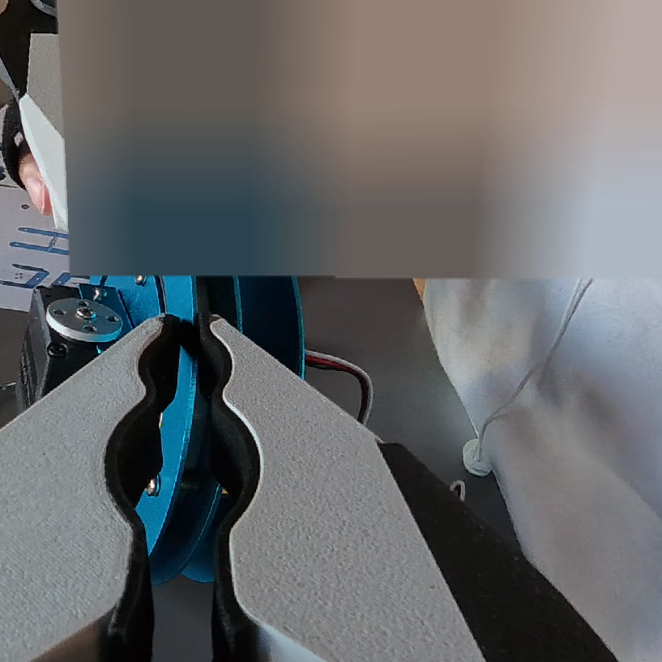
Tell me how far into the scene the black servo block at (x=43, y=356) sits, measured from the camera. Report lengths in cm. It's about 17 cm away.
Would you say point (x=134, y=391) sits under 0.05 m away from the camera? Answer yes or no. No
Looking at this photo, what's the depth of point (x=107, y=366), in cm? Roughly 11 cm.
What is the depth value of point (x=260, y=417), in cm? Somewhere near 10 cm.
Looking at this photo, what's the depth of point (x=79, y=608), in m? Somewhere near 0.06 m.
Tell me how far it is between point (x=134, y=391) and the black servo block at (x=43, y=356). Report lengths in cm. They're about 8 cm apart.
